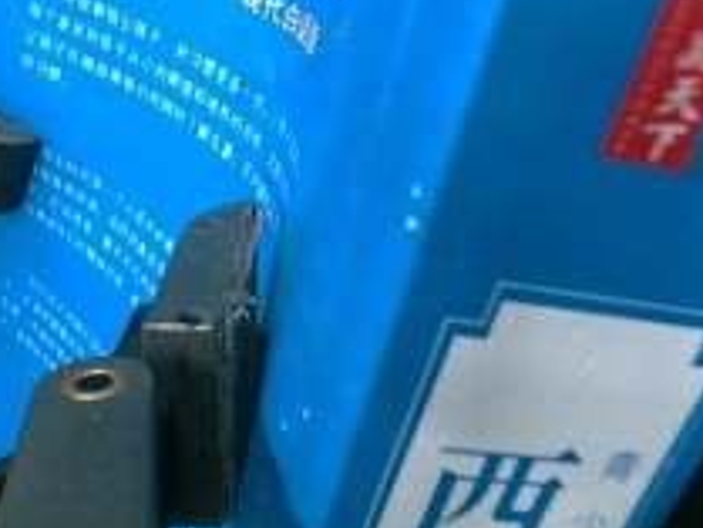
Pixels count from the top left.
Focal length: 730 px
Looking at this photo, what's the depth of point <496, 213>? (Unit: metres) about 0.05m
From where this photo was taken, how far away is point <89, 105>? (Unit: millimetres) about 147mm
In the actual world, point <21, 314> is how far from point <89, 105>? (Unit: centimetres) about 6cm
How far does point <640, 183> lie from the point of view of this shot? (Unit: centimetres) about 5cm
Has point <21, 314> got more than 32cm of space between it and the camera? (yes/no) no
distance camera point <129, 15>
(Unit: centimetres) about 14cm
